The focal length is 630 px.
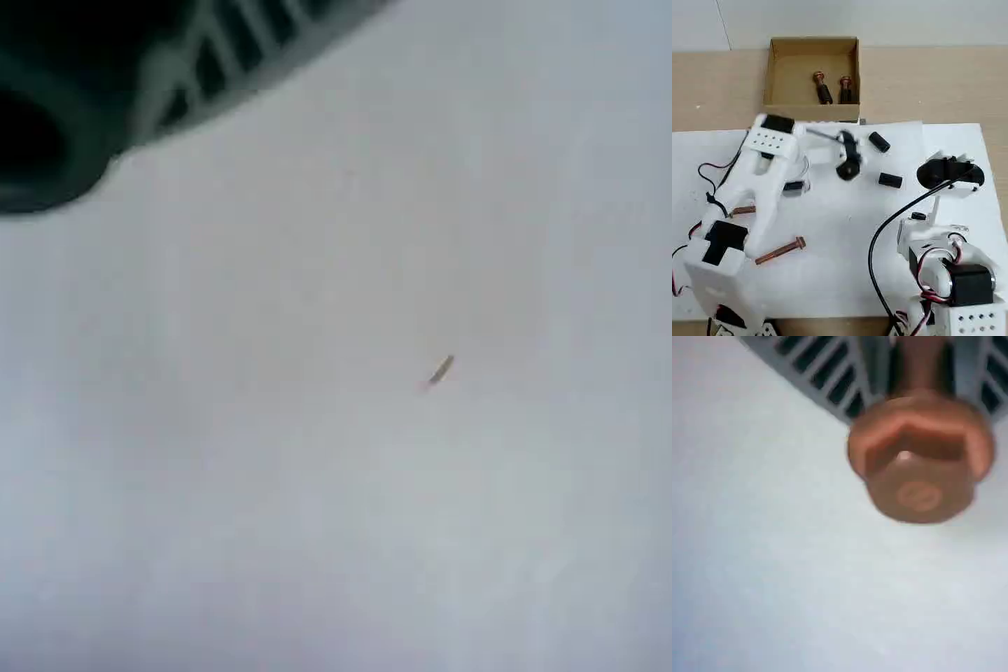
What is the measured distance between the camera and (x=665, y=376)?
20.4cm

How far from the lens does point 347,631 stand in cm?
21.3

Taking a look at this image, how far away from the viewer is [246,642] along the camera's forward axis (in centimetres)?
21.9

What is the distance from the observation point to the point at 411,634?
0.210 metres
